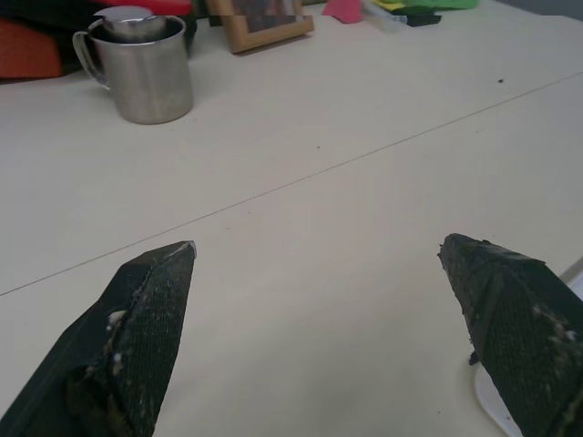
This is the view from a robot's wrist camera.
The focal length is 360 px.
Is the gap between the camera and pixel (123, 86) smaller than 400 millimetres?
yes
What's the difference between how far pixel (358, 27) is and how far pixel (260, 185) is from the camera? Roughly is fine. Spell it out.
two hundred fifty-two millimetres
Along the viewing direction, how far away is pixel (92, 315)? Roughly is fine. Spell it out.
sixty-four millimetres
